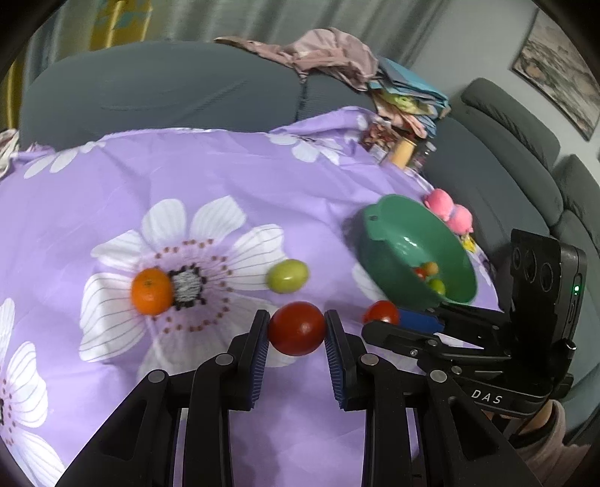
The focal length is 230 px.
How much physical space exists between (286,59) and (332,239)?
53.0 cm

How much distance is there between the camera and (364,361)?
0.08 m

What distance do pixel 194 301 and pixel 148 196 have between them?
15.7cm

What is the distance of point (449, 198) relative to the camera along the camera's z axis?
1.864 feet

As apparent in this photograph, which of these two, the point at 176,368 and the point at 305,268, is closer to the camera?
the point at 176,368

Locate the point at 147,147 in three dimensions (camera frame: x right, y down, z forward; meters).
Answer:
(-0.273, -0.197, 0.316)

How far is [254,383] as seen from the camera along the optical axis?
0.243 feet

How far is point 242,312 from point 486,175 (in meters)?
0.94

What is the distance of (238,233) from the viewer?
0.787 feet

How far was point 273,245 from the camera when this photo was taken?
25.8cm

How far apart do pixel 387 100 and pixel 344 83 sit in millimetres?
166

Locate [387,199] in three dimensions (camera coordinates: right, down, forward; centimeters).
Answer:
(13.2, -8.6, 32.3)

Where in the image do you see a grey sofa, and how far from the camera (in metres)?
(150, 86), 0.312 metres

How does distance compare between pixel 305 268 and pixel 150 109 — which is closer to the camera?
pixel 305 268

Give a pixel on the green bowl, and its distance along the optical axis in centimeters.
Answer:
(393,221), 36.8 centimeters

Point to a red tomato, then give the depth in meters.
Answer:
[296,329], 0.102 meters

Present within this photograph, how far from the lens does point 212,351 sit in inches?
7.20

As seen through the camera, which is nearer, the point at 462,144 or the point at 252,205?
the point at 252,205

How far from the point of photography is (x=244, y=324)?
21.3 cm

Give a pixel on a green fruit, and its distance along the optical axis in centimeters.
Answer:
(288, 275), 23.5 centimeters

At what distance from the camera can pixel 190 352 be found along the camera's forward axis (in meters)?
0.17

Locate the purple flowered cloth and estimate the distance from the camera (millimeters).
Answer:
(113,179), 235 millimeters

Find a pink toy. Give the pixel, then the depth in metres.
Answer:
(450, 209), 0.568 metres
